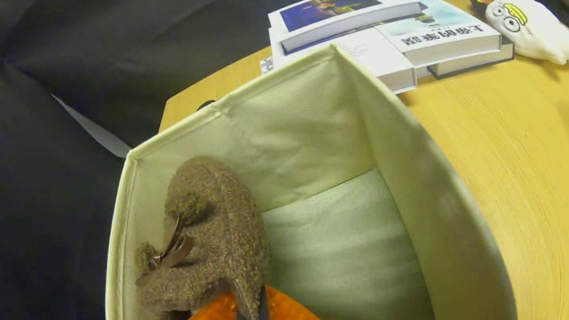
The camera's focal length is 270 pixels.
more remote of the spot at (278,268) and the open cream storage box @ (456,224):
the spot at (278,268)
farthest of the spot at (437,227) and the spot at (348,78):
the spot at (348,78)
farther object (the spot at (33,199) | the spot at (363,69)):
the spot at (33,199)
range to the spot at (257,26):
576 millimetres
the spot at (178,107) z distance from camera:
589 millimetres
